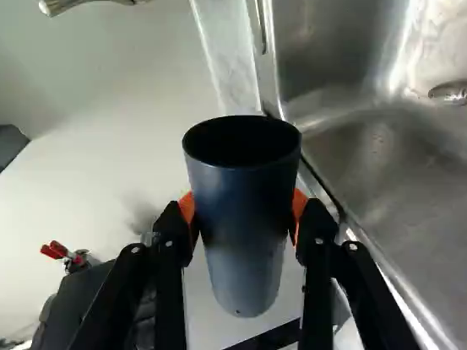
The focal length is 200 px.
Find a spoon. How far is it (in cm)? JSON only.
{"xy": [454, 93], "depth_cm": 26.3}
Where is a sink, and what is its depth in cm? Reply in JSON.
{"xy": [361, 223], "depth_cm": 24.0}
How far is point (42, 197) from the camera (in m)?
0.533
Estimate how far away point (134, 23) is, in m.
0.368
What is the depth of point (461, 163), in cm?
25.3
